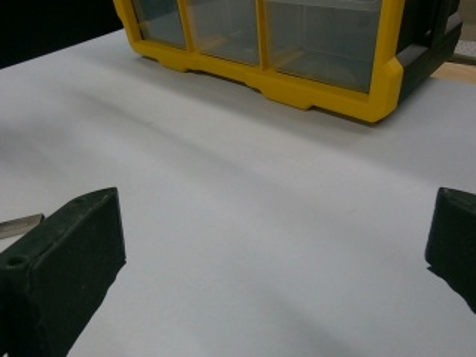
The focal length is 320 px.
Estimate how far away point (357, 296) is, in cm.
15.6
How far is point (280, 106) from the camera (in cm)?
31.6
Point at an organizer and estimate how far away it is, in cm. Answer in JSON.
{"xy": [338, 55], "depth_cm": 26.5}
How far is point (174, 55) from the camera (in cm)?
41.0
